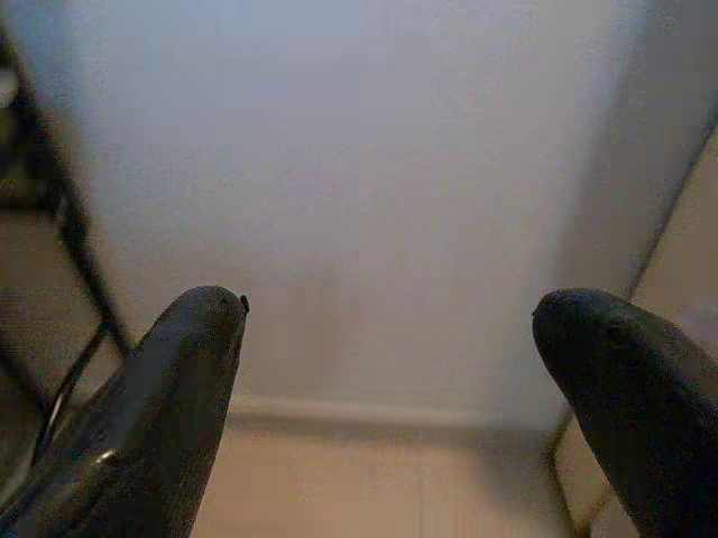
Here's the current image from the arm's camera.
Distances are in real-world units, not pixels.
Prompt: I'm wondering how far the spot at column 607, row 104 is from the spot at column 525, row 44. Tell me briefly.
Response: Looks like 0.107 m.

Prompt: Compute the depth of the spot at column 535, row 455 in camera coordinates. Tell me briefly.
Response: 0.825 m.

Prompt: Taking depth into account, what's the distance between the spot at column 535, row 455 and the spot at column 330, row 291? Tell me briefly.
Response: ~0.517 m

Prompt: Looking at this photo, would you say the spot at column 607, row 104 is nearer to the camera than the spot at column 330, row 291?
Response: Yes

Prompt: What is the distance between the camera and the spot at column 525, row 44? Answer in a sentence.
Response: The camera is 0.425 m from the spot at column 525, row 44.

